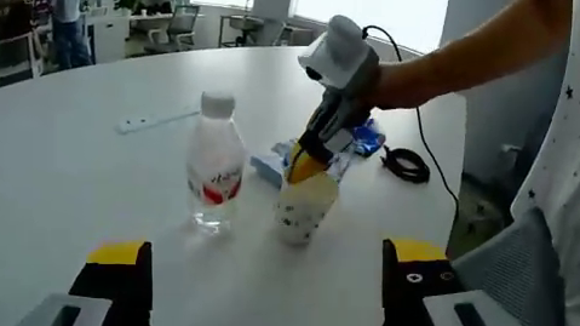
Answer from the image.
Prompt: Please work out how wide the paper cup is. Tell me briefly.
Response: 5.9 centimeters

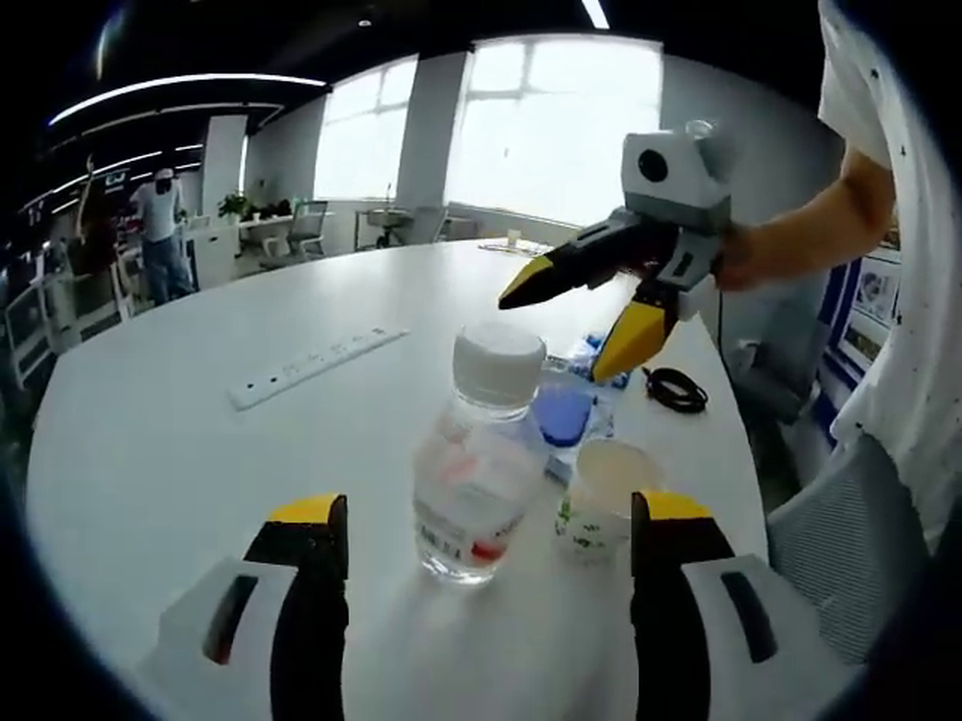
Prompt: Please work out how wide the white screw cap is. Tell me briefly.
Response: 2.9 centimeters

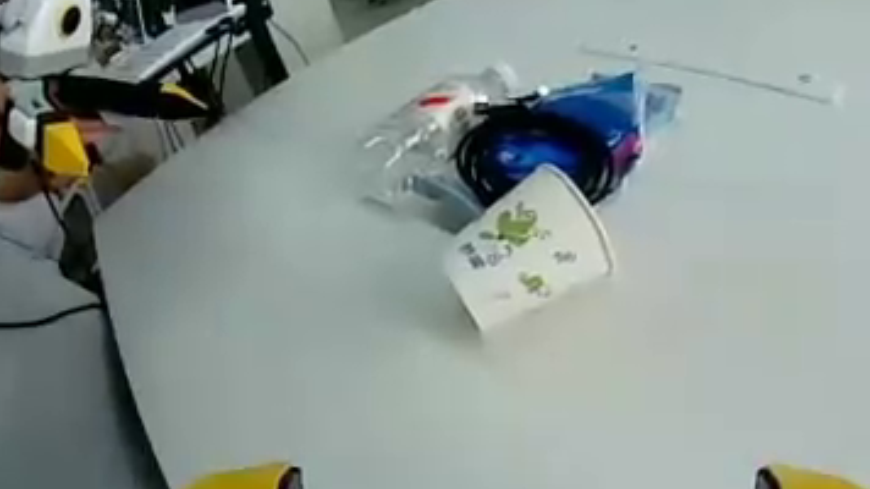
Prompt: Please work out how wide the cup is. Tell me briefly.
Response: 8.1 centimeters

